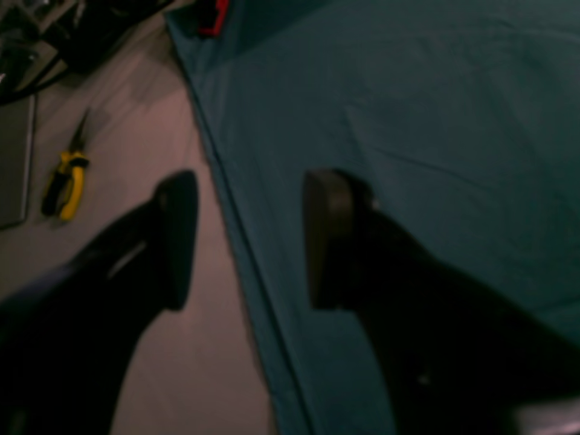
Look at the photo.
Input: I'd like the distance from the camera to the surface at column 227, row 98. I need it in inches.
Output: It's roughly 16.2 in from the lens.
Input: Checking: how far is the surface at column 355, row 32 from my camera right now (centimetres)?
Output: Approximately 38.7 cm.
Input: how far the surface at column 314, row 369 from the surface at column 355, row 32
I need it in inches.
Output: Looks like 14.6 in.
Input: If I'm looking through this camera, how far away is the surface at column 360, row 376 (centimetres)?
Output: It's 30.9 cm away.
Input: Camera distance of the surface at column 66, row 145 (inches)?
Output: I'd say 18.2 in.
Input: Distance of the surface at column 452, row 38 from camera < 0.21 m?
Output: nope
